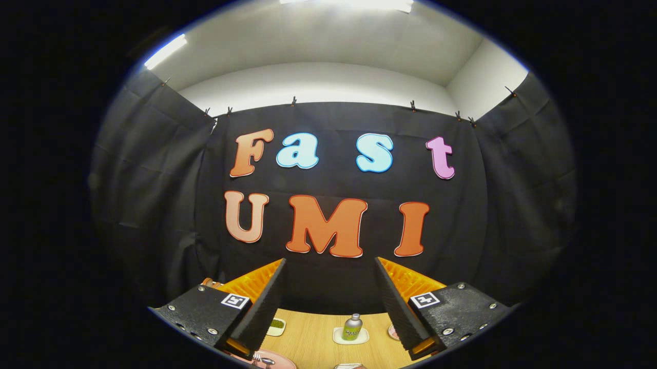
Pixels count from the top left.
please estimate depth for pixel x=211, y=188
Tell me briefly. Somewhere near 84.7 centimeters.
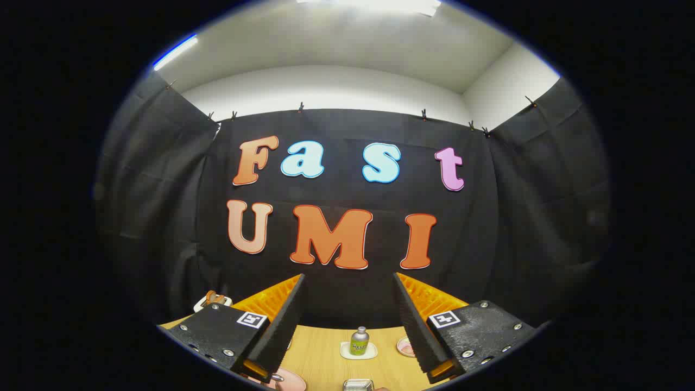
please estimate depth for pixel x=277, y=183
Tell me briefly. Somewhere near 83.5 centimeters.
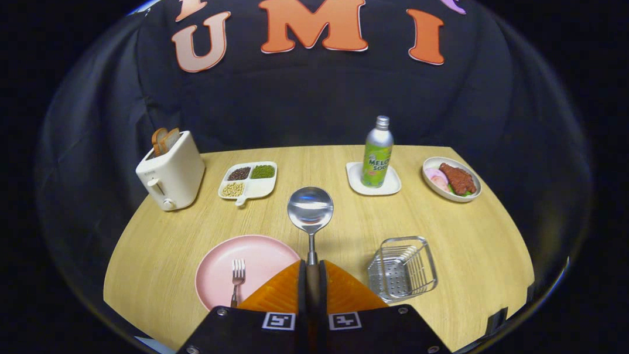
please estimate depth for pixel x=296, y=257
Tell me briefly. Somewhere near 29.2 centimeters.
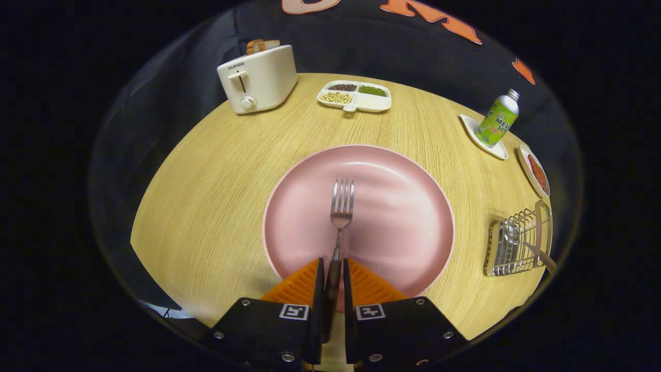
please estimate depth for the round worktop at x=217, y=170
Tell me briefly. Somewhere near 23.1 centimeters.
